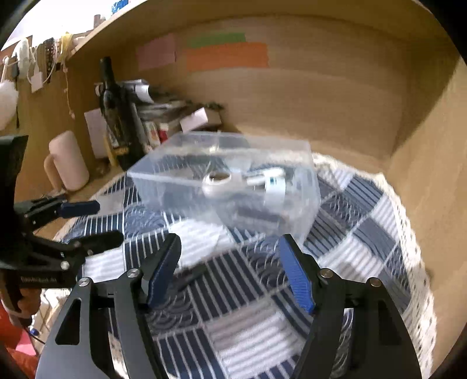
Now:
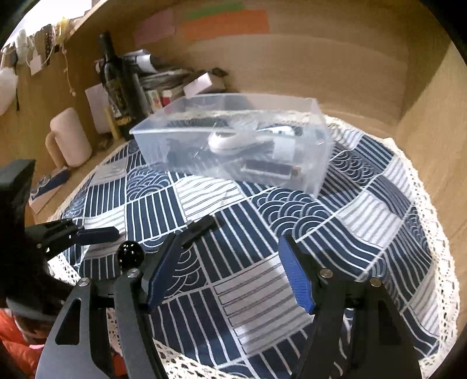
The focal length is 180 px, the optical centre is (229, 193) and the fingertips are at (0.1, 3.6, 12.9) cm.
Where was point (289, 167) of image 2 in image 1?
[279, 216]
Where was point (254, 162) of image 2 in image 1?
[245, 209]
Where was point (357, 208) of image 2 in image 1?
[340, 253]
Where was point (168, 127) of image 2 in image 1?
[164, 166]
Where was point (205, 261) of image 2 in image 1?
[198, 303]
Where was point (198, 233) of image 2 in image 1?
[191, 278]
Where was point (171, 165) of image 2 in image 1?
[167, 205]
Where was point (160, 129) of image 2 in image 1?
[156, 172]
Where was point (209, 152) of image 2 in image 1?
[202, 196]
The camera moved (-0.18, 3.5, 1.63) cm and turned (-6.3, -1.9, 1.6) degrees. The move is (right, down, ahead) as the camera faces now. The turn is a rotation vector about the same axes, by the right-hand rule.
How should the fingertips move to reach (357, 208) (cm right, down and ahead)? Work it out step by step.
In image 1: (340, 253)
Lens distortion: too large to triangulate
Depth ≈ 17.8 cm
Right of the camera ≈ 15.5 cm
Down from the camera ≈ 1.8 cm
From the fingertips = (right, down, depth) - fingertips = (15.5, 1.8, 17.8) - (0.1, 3.6, 12.9) = (15.4, -1.8, 4.9) cm
If I closed now, would that point be between the fingertips? no
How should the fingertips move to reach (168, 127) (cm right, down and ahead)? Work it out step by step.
In image 1: (164, 166)
Lens distortion: too large to triangulate
Depth ≈ 30.0 cm
Right of the camera ≈ -11.2 cm
Down from the camera ≈ -12.1 cm
From the fingertips = (right, down, depth) - fingertips = (-11.2, -12.1, 30.0) - (0.1, 3.6, 12.9) = (-11.3, -15.7, 17.1) cm
If I closed now, would that point be between the fingertips? no
